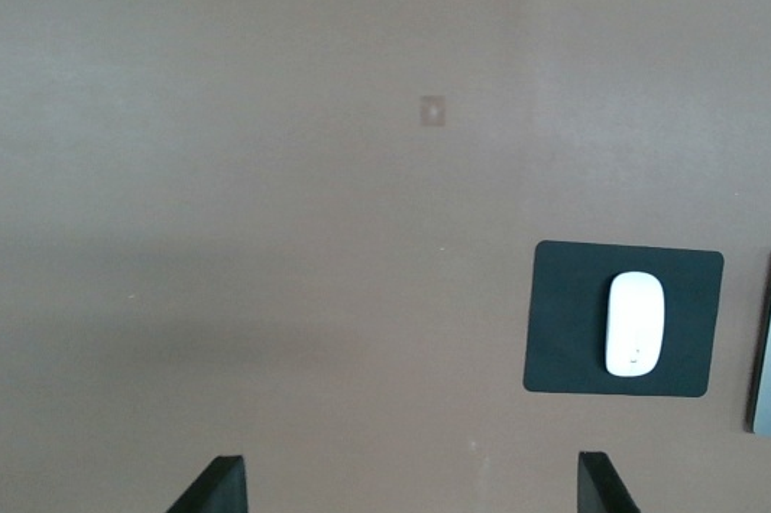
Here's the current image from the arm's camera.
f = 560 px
Question: If the mouse gets towed away from the middle of the image, which side goes last, left or right? Answer in JSON.
Answer: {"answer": "left"}

Question: To slide the mouse away from the centre of the photo, which side of it should I push, left or right? Answer in JSON.
Answer: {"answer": "left"}

